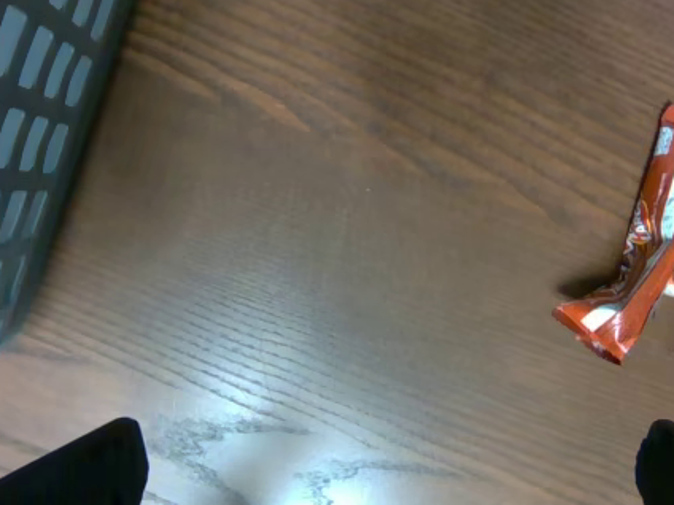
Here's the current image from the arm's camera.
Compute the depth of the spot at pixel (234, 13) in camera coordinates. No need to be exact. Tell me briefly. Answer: The spot at pixel (234, 13) sits about 329mm away.
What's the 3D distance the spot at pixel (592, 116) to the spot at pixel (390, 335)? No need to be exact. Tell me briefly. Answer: I get 197mm.
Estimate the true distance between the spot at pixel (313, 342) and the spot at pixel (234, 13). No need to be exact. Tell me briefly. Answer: roughly 213mm
